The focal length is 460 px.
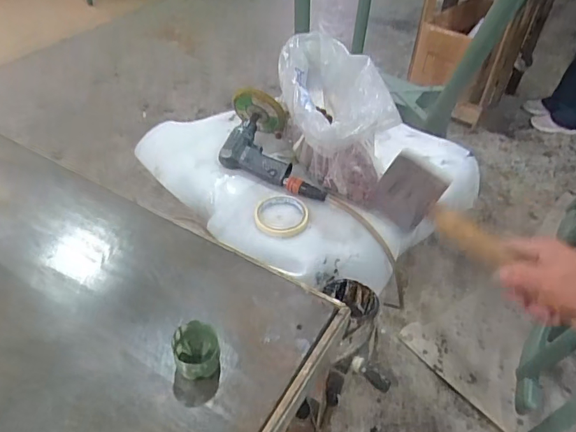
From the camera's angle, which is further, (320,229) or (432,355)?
(432,355)

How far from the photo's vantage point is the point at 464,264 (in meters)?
1.567

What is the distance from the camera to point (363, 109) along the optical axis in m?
0.730

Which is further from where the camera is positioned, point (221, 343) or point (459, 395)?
point (459, 395)

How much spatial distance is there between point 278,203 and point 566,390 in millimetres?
1078

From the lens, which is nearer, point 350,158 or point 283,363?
point 283,363

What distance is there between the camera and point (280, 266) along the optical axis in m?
0.720

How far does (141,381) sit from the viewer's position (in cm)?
56.4

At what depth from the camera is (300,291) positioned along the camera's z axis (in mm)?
675

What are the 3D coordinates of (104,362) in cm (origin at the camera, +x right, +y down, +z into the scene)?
(-23.3, 18.6, 58.3)

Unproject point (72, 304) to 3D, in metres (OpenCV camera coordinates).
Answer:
(-0.302, 0.123, 0.643)

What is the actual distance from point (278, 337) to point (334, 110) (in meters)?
0.488

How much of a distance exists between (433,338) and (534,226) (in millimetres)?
718

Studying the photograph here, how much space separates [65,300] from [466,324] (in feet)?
3.993

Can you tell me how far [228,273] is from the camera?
680 millimetres

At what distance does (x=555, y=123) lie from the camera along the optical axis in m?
2.279

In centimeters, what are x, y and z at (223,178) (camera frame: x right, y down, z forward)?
(-12.2, -7.1, 86.6)

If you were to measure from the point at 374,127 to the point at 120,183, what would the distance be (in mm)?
1362

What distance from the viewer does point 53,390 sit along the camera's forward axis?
555 millimetres

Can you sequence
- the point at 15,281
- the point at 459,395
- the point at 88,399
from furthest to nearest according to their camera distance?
the point at 459,395 > the point at 15,281 > the point at 88,399

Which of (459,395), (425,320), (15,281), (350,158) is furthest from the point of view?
(425,320)

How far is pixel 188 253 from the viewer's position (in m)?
0.695

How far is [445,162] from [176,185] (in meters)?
0.531
